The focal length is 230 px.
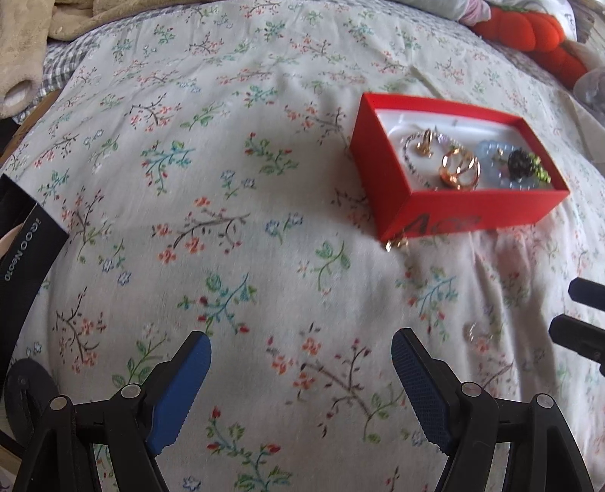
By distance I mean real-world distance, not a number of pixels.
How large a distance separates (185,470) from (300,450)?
64mm

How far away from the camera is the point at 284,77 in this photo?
0.848 ft

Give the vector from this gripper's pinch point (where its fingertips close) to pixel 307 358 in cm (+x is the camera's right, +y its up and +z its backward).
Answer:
(0.3, -2.2, -1.5)

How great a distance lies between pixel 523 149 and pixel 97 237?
37.1 cm

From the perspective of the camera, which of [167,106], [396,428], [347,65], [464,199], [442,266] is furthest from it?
[347,65]

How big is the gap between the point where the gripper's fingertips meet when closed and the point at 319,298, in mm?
34

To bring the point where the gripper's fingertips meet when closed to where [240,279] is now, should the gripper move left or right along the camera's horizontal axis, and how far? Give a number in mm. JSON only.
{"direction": "left", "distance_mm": 36}

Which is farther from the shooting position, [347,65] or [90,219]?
[347,65]

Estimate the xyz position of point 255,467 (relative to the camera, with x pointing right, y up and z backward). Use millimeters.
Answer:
(-25, -110, -112)

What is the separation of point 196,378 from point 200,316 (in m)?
0.054

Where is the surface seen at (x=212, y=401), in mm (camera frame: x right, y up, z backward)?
(-48, -77, -126)

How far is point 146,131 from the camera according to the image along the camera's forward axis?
0.205 metres

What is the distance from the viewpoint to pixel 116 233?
0.162 metres

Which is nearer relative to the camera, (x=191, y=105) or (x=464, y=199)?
(x=464, y=199)

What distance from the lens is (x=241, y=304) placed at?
15.2 cm

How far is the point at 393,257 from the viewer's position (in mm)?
181

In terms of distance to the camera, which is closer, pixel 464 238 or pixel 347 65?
pixel 464 238

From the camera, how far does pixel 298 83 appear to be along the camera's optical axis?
0.255 meters

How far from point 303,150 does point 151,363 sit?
0.606 ft

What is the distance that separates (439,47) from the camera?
32.7 cm

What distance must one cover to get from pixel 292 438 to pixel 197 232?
13.4 centimetres

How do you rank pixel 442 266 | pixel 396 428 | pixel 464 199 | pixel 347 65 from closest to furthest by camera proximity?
pixel 396 428, pixel 464 199, pixel 442 266, pixel 347 65

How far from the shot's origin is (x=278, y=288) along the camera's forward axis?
15.9 centimetres

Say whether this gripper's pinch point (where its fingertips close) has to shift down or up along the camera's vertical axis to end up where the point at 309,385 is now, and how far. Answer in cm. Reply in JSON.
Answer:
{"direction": "down", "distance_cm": 3.6}

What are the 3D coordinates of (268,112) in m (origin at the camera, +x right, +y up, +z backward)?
(-0.032, 0.127, -0.226)

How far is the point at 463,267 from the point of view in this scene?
0.183 m

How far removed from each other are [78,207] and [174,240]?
110 mm
